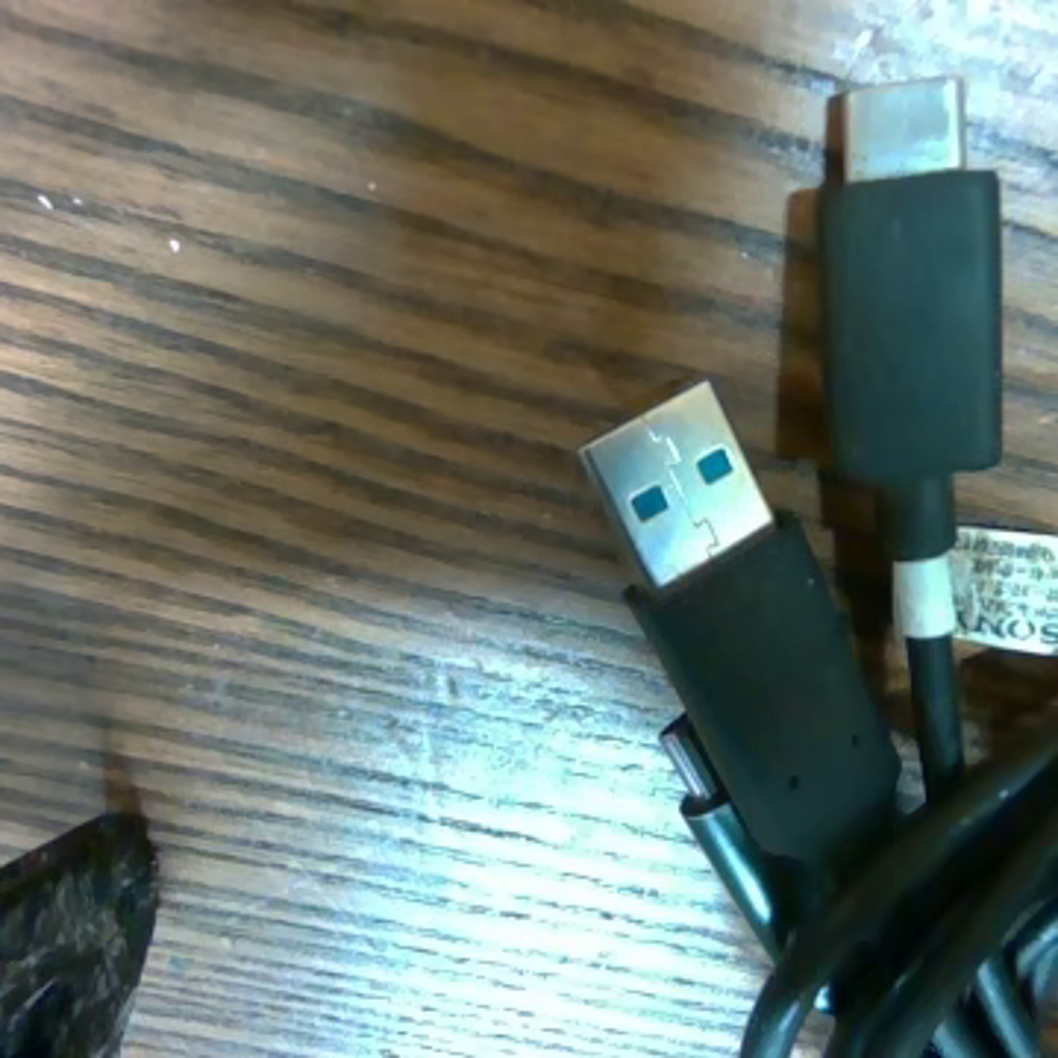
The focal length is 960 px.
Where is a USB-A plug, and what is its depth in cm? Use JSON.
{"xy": [689, 504], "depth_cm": 7.6}
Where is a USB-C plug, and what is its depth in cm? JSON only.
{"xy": [906, 265], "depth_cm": 6.9}
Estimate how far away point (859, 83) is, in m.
0.069
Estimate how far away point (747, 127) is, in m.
0.070
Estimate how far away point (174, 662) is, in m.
0.088
